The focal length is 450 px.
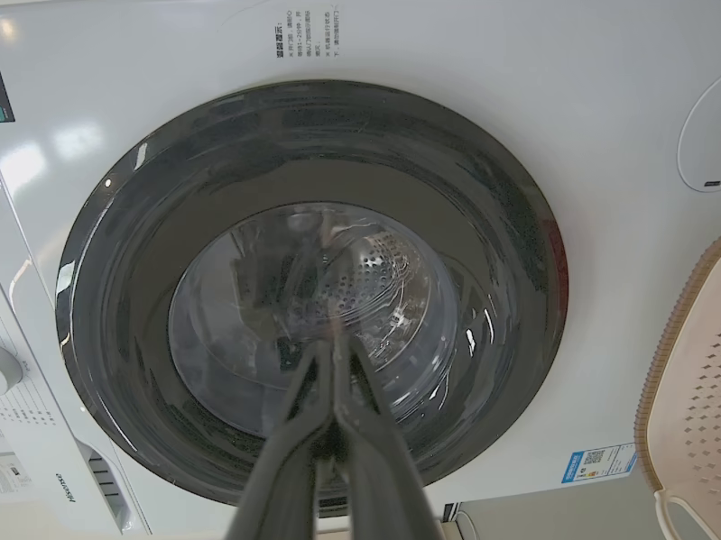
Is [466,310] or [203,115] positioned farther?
[466,310]

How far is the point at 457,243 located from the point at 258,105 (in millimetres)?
203

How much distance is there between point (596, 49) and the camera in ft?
1.14

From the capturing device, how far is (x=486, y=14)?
32.5 cm

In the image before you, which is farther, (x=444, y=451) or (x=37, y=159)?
(x=444, y=451)

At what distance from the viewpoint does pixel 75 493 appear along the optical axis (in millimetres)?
535

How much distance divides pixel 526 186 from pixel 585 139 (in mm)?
64

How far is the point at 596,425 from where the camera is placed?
0.57m

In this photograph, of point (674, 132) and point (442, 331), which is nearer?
point (674, 132)

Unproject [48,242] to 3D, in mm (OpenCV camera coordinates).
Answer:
(-272, -25, 368)

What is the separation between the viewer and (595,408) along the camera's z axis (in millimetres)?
553

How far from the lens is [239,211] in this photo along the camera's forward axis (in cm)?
35.6

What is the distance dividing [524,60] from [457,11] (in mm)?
65

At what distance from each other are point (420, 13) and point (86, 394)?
444mm

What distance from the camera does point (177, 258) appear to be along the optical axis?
14.71 inches

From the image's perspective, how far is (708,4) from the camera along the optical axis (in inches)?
13.42

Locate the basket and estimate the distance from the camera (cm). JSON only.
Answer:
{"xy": [710, 356], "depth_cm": 42.9}

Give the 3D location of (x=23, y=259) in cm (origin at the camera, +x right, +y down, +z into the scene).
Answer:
(-30.1, -1.0, 37.4)
